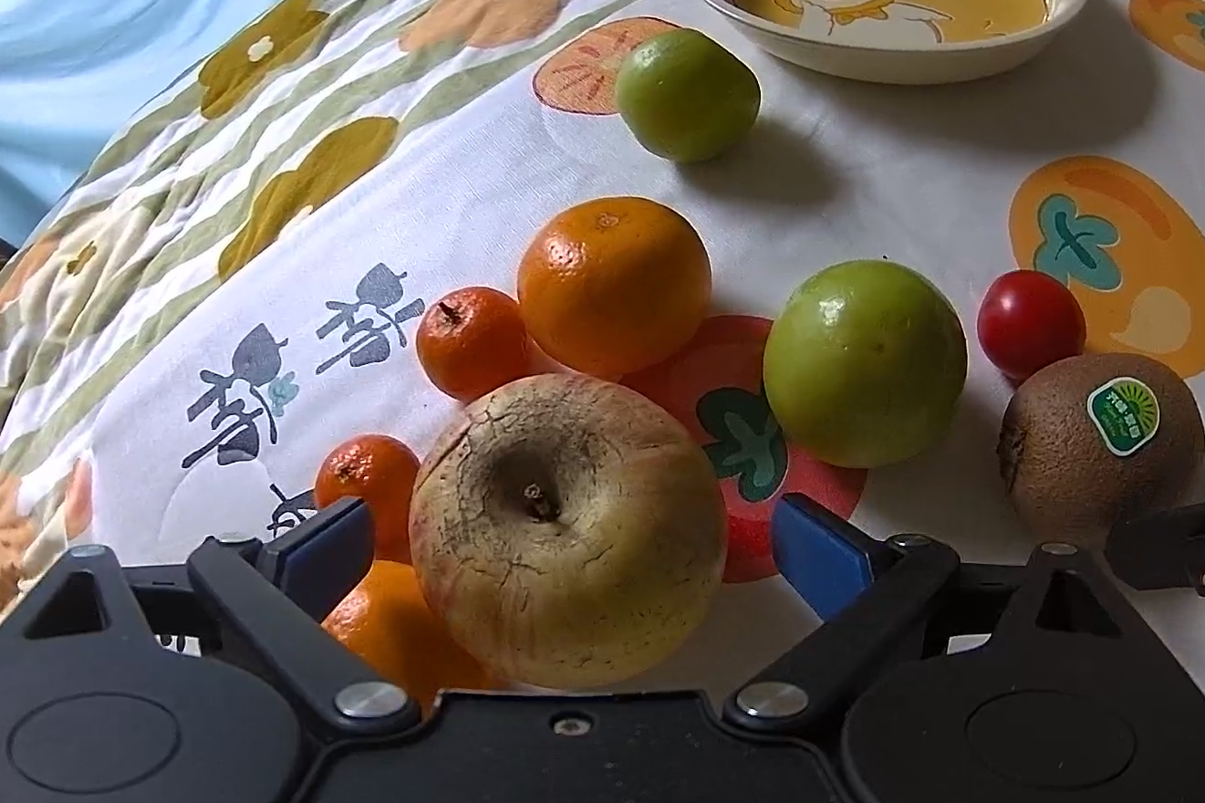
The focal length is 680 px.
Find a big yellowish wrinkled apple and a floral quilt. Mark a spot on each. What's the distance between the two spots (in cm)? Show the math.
Big yellowish wrinkled apple: pixel (566, 530), depth ≈ 13.1 cm
Floral quilt: pixel (129, 192), depth ≈ 88.2 cm
Difference in the image plane ≈ 74.8 cm
Depth difference = 88.2 - 13.1 = 75.1 cm
Total distance = √(difference in the image plane² + depth difference²) = √(74.8² + 75.1²) = 106.0 cm
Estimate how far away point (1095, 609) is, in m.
0.070
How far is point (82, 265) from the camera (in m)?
0.801
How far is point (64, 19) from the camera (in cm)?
101.8
